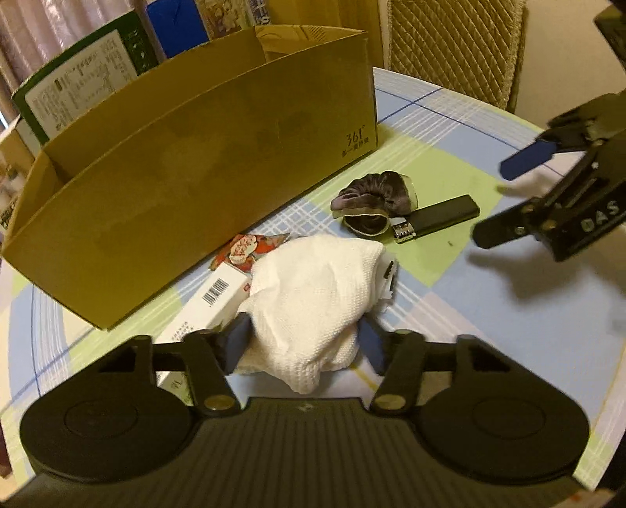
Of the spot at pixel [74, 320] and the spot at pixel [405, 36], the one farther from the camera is the spot at pixel [405, 36].
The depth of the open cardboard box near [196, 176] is 19.3 cm.
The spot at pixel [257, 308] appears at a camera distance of 16.0 cm.
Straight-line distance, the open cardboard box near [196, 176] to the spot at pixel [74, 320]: 22.2 cm.
